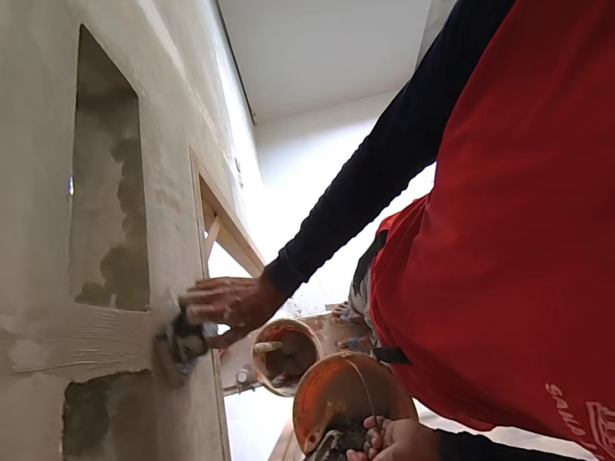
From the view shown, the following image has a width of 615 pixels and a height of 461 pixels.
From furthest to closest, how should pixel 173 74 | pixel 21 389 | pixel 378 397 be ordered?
pixel 173 74 → pixel 378 397 → pixel 21 389

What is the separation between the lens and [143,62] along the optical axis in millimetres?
591

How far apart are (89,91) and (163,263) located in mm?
293

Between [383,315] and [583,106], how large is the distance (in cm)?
35.4

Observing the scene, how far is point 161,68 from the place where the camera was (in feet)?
2.27

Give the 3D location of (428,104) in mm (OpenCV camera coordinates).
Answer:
(130, -136, 341)

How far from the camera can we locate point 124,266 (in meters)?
0.43

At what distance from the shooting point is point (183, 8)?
1.10 meters

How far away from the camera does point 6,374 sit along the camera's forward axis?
211mm

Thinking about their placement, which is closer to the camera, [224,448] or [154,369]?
[154,369]

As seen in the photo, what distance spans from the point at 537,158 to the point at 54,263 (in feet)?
1.24

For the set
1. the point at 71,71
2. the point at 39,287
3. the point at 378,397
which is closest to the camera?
the point at 39,287

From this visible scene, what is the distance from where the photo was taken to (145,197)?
0.47 meters

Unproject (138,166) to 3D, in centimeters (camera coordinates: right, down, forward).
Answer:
(-25.4, -9.7, 47.8)

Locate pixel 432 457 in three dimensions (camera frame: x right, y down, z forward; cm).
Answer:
(14.7, 26.7, 37.4)

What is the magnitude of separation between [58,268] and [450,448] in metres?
0.46

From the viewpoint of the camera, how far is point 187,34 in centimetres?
110.7

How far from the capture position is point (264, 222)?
2.88m

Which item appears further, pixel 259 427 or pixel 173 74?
pixel 259 427

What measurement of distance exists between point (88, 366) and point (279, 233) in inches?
106.53

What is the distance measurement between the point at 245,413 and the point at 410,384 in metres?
2.14

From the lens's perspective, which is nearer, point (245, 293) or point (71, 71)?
point (71, 71)

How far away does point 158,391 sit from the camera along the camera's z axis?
15.19 inches
